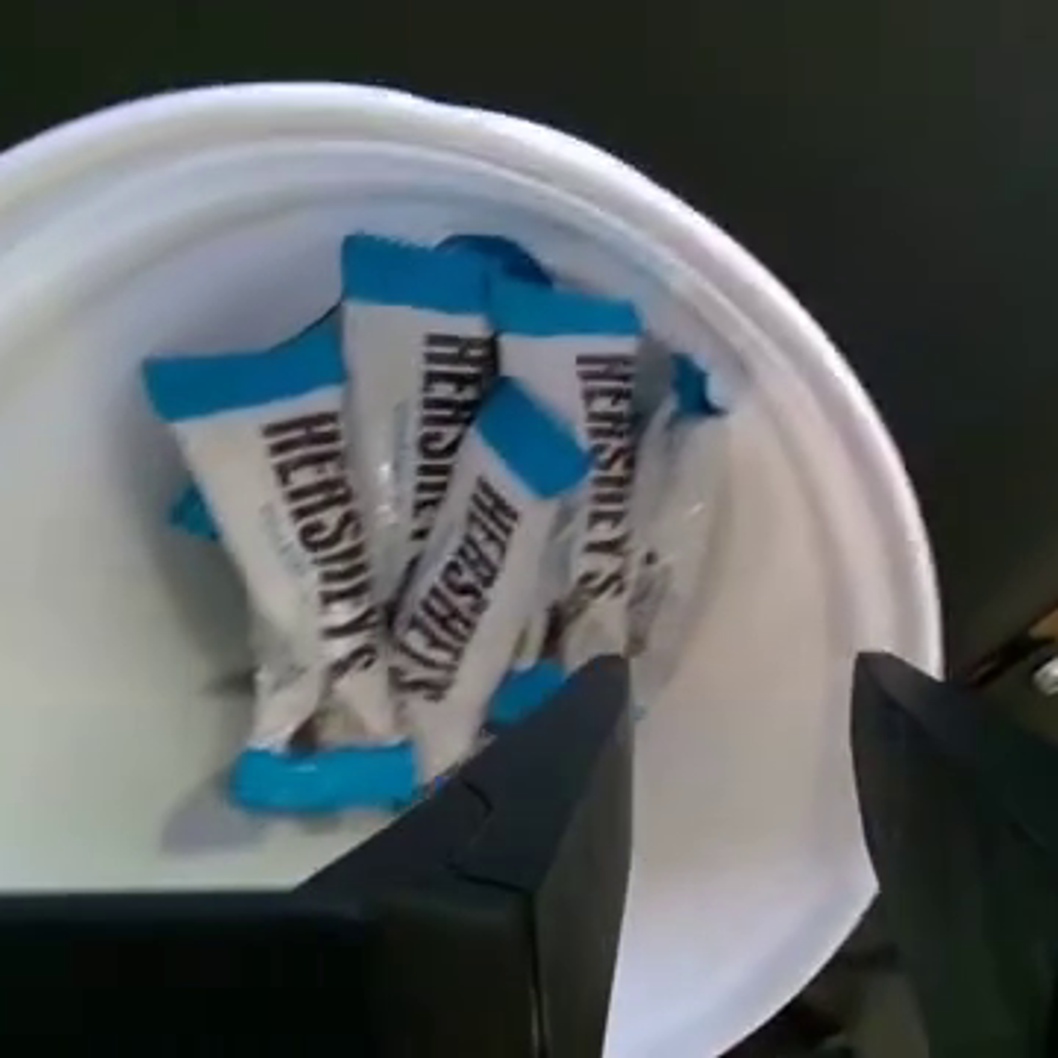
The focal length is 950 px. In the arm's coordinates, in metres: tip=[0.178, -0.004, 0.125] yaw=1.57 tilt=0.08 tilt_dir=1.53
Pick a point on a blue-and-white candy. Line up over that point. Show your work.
Blue-and-white candy: at (427, 515)
Going straight down, the gripper lands at: (697, 503)
Offset right in the image ≈ -0.048 m
Offset up in the image ≈ -0.002 m
Image right, in the arm's axes = (cos(yaw), sin(yaw)) = (cos(1.57), sin(1.57)) = (0.001, 1.000)
Image up, in the arm's axes = (-sin(yaw), cos(yaw)) = (-1.000, 0.001)
Move = offset right × image right + offset up × image up = -0.048 × (0.001, 1.000) + (-0.002) × (-1.000, 0.001) = (0.002, -0.048) m
Goal = tip + move = (0.178, -0.004) + (0.002, -0.048) = (0.180, -0.052) m
Distance to move = √(0.002² + (-0.048)²) = 0.048 m
Lined up before the move (within 0.02 m)? 0.048 ≥ 0.02, so no
